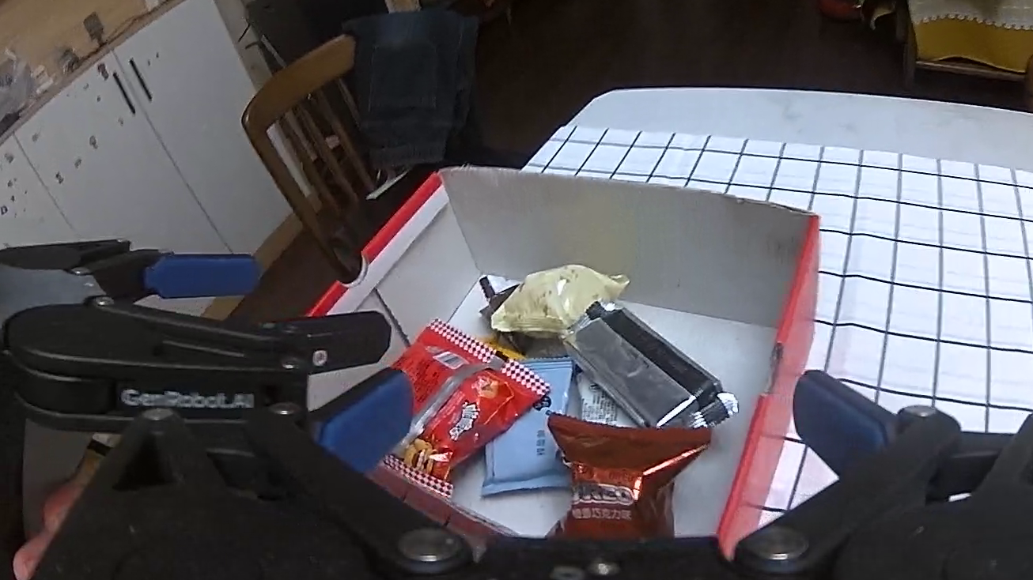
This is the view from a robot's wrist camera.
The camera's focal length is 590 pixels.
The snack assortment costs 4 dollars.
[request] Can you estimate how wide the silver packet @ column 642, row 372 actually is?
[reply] 47mm.
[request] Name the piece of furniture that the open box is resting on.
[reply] A table
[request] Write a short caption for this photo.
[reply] Robot gripper over a box of wrapped snacks
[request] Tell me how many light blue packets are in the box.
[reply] One
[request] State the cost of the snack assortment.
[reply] The snack assortment costs 4 dollars.
